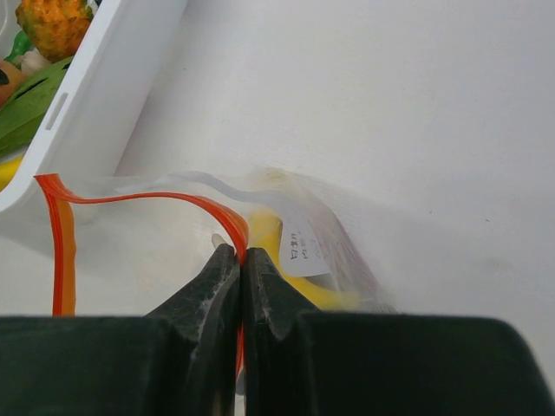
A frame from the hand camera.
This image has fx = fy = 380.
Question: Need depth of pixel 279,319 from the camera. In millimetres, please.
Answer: Approx. 77 millimetres.

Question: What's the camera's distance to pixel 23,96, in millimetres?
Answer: Approx. 455 millimetres.

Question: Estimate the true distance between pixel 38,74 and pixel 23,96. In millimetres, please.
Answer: Approx. 34 millimetres.

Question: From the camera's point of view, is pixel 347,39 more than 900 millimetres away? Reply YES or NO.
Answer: NO.

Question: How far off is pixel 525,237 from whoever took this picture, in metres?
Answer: Approx. 0.368 metres.

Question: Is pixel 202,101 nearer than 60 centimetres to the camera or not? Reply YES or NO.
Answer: YES.

